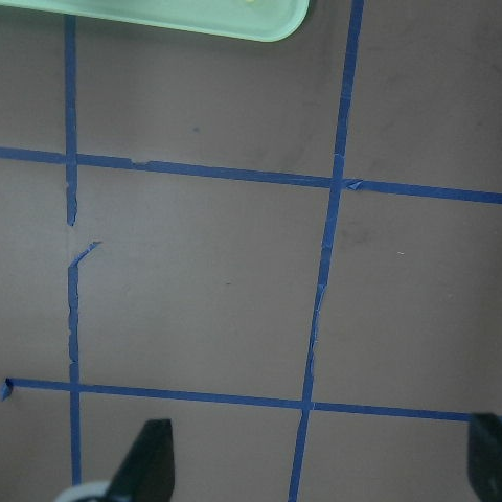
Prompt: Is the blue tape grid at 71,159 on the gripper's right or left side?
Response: left

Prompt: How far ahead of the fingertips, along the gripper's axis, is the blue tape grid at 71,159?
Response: 11.4 inches

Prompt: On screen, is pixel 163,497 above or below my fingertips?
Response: below

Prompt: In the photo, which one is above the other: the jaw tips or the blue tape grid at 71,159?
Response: the blue tape grid at 71,159

